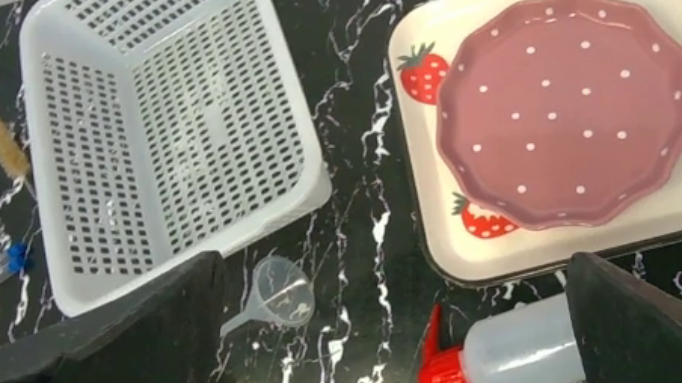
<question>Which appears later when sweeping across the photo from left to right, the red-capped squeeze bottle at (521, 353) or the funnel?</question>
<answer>the red-capped squeeze bottle</answer>
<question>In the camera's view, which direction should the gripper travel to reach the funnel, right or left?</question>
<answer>left</answer>
